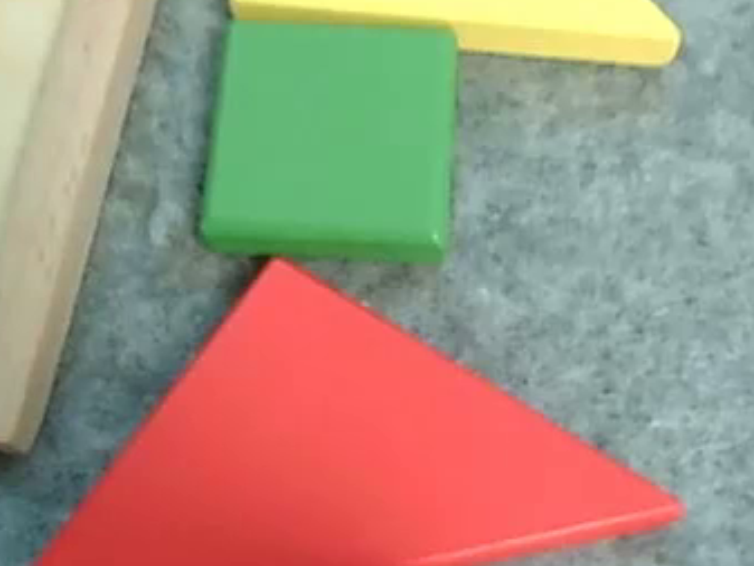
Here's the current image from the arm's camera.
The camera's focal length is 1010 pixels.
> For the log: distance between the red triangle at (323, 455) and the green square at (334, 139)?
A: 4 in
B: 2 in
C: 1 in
B
